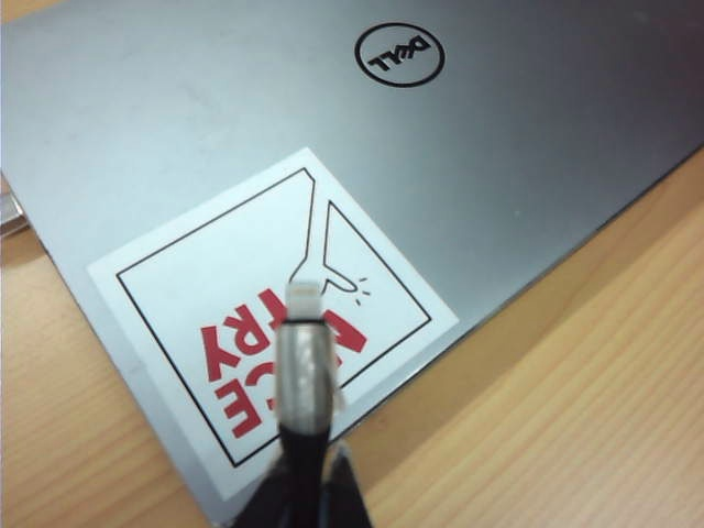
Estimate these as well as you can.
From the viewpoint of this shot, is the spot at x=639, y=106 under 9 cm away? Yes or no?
No.
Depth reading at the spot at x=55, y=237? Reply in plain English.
The camera's distance to the spot at x=55, y=237 comes out to 17.4 cm.
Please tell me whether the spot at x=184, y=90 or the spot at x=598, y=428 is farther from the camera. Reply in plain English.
Of the spot at x=184, y=90 and the spot at x=598, y=428, the camera is farther from the spot at x=184, y=90.
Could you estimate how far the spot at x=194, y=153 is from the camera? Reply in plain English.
The depth at the spot at x=194, y=153 is 19.3 cm.
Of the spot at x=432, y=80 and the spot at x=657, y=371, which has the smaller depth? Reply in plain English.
In this photo, of the spot at x=432, y=80 and the spot at x=657, y=371, the one closer to the camera is the spot at x=657, y=371.
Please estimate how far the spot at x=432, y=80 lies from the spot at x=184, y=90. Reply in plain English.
Between the spot at x=432, y=80 and the spot at x=184, y=90, the distance is 10.5 cm.
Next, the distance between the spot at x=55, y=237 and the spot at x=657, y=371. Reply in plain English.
Between the spot at x=55, y=237 and the spot at x=657, y=371, the distance is 22.1 cm.
